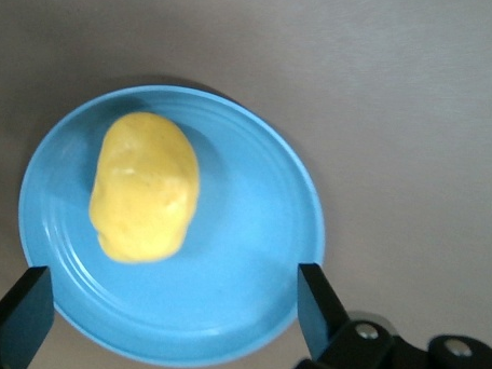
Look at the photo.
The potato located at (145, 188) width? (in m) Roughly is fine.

0.06 m

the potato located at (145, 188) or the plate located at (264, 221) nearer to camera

the potato

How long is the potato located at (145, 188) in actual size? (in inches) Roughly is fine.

3 in

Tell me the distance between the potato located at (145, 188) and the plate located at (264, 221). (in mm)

90 mm

